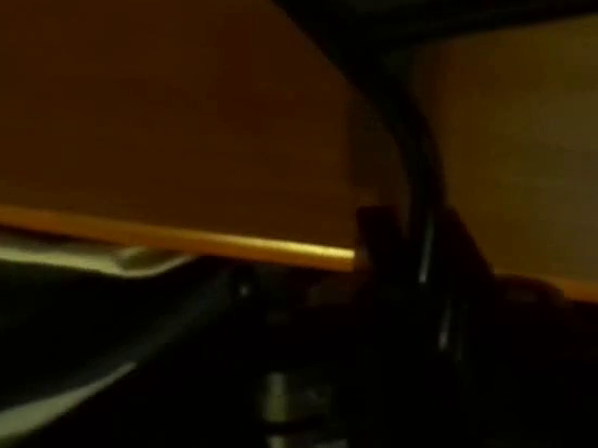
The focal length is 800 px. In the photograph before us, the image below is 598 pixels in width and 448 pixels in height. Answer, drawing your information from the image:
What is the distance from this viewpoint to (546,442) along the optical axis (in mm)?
100

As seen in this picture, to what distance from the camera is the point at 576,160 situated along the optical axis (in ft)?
0.616

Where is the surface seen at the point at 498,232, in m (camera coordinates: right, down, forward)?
(0.046, 0.002, 0.187)

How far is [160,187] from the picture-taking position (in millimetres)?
179

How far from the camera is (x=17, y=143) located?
0.174 m

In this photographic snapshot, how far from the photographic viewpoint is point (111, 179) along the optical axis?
177mm

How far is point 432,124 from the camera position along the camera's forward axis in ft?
0.601

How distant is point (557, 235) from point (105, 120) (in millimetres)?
107

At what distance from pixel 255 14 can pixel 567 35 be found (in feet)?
0.237

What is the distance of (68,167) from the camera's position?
0.578 feet

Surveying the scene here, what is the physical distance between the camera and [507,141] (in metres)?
0.186

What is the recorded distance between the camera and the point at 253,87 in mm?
178

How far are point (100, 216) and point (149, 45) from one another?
4.0 cm

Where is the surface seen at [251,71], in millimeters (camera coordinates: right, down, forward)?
(-11, -35, 178)

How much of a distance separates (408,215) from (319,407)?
54mm

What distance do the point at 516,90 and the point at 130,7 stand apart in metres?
0.090

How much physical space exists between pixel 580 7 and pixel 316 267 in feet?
0.275

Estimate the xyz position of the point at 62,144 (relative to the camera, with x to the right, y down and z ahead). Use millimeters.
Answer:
(-53, -18, 175)
